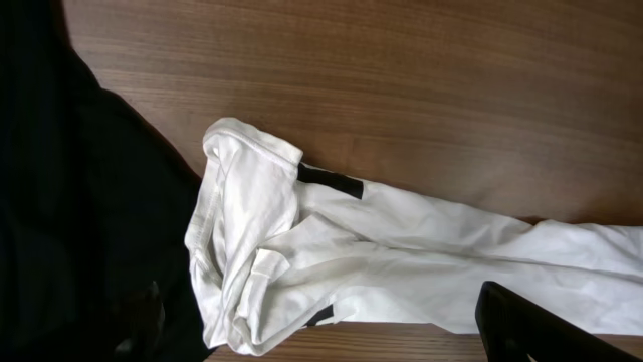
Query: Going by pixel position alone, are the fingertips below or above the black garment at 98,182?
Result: below
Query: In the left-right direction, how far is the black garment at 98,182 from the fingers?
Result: left 8 in
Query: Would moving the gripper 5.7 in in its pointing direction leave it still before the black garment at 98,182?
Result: yes
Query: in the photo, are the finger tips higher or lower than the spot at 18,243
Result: lower
